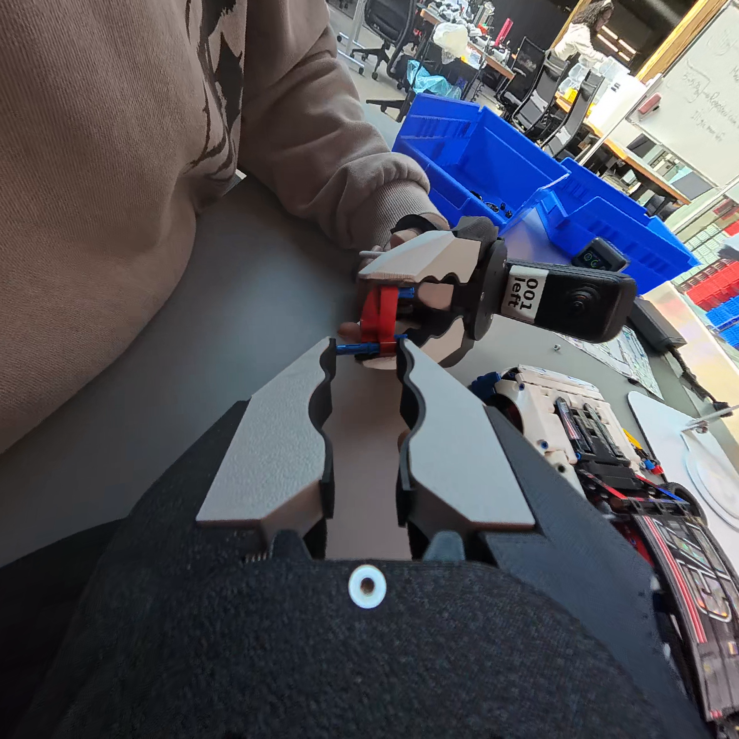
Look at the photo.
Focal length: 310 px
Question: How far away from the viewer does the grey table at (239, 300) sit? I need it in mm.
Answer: 236 mm

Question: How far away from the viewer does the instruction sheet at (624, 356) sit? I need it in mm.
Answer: 463 mm

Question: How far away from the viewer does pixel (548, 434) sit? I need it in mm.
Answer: 220 mm

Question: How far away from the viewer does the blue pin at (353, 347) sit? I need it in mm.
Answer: 140 mm

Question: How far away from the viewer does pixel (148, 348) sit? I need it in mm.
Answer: 188 mm

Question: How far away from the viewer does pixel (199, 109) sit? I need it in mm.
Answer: 181 mm

